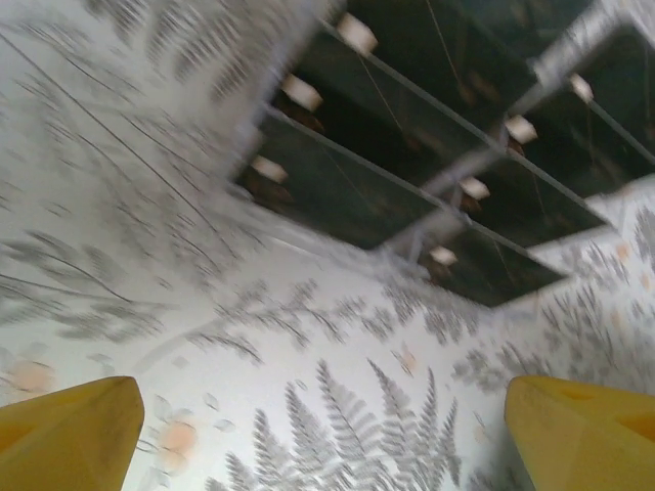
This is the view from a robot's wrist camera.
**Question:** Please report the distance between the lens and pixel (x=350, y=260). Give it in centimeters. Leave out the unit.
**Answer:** 21.4

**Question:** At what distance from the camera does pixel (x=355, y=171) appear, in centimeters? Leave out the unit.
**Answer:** 16.4

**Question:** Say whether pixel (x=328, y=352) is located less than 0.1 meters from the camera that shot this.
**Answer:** nope

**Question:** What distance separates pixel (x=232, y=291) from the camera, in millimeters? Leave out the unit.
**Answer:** 181

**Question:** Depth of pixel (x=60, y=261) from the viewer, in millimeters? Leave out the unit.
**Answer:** 150

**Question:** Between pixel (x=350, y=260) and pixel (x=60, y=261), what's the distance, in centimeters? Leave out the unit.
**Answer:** 13.0

